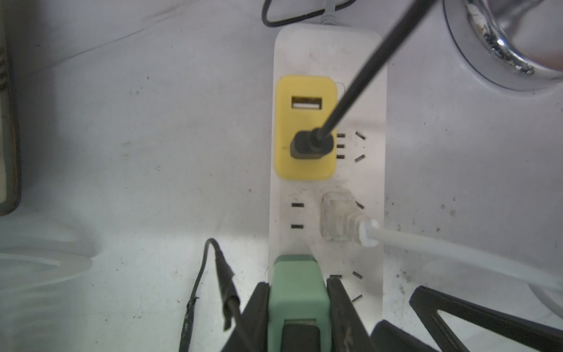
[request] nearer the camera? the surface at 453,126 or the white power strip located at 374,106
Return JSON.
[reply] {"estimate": "white power strip located at 374,106"}
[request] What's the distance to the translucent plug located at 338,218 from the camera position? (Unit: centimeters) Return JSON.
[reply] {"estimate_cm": 10.8}
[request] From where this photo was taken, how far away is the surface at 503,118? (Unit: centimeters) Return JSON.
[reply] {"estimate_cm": 15.9}
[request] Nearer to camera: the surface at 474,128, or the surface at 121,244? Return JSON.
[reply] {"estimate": "surface at 121,244"}
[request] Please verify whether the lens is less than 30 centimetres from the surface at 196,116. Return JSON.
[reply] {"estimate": true}
